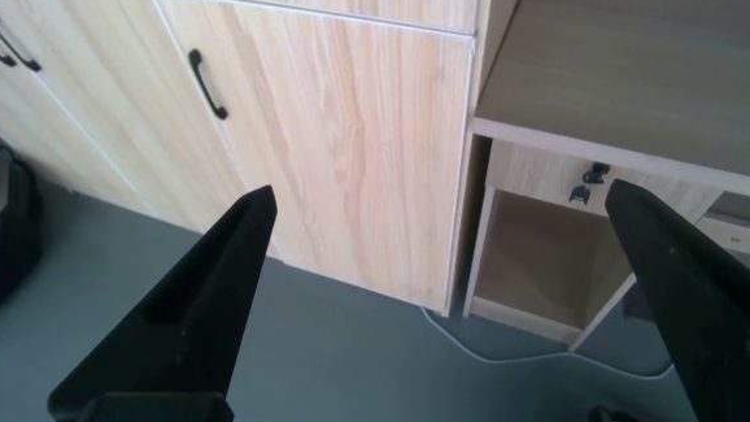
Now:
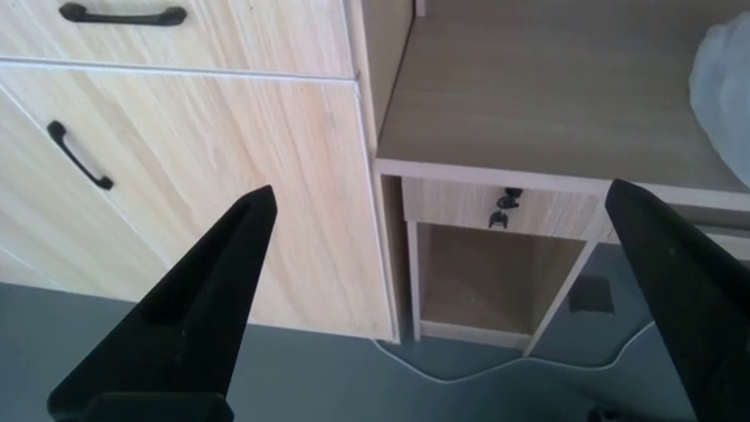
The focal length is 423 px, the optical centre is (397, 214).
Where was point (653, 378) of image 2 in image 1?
hidden
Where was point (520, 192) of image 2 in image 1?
[608, 169]
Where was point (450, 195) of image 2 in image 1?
[537, 164]
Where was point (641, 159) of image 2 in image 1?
[740, 152]
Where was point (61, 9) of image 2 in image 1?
out of view
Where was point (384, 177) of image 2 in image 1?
[476, 137]
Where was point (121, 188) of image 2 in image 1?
[233, 120]
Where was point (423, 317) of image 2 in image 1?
[476, 293]
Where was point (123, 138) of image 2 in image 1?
[248, 71]
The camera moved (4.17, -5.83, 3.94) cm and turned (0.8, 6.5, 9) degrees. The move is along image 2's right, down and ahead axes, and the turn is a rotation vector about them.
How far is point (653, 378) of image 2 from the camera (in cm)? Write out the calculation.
In image 1: hidden, so can't triangulate
Depth by eye: about 99.2 cm
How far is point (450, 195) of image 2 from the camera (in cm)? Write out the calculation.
In image 1: (537, 164)
Lens distortion: small
Without the rotation = (537, 164) rotated by (-0.8, -6.5, -9) degrees = (477, 154)
Parallax in y = 154 - 195 = -41 px
Pixels from centre = 154 - 214 = -60 px
Depth = (focal length * move down - pixels from centre * move ahead) / parallax = (423 * (-5.83) - (-60) * 3.94) / (-41) = (-2466.09 - (-236.4)) / (-41) = -2229.69 / (-41) = 54.4 cm
